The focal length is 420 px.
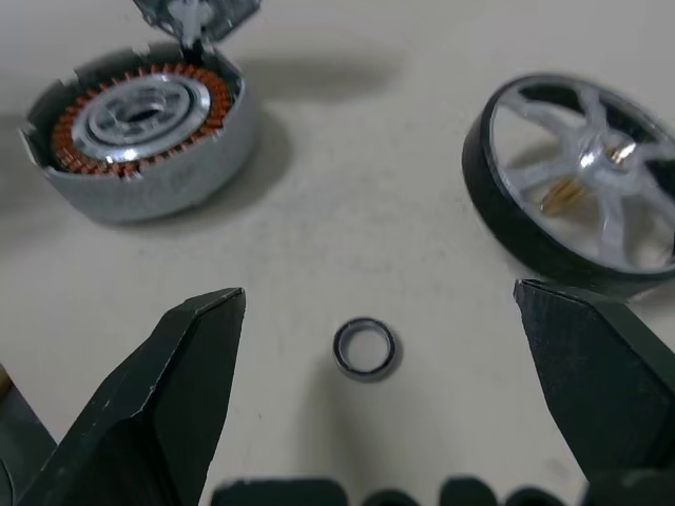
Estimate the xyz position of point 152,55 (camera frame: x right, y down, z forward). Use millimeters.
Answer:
(-88, -97, 200)

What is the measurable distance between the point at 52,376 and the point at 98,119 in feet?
0.35

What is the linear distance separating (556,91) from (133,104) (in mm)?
178

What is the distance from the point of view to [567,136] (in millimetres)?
142

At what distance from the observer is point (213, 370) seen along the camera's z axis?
0.261 feet

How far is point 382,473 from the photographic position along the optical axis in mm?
120

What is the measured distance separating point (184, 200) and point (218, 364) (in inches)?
4.03

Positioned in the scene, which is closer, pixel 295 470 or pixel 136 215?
pixel 295 470

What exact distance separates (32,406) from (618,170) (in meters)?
0.21

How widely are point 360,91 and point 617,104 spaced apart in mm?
117

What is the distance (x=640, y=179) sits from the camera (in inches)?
5.43

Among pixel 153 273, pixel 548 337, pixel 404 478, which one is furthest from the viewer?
pixel 153 273

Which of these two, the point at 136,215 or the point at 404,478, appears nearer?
the point at 404,478

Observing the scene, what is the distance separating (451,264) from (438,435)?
6.4 cm

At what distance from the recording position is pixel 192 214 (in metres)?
0.18

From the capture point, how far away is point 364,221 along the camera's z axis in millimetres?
173

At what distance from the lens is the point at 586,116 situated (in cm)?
15.2

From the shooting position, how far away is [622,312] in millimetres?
73

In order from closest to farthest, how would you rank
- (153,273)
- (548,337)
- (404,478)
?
(548,337) < (404,478) < (153,273)

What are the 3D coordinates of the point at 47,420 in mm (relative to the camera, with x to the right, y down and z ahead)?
(-91, 53, 131)

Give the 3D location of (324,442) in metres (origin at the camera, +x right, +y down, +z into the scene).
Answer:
(-0.002, 0.058, 0.126)

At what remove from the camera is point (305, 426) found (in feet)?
0.42
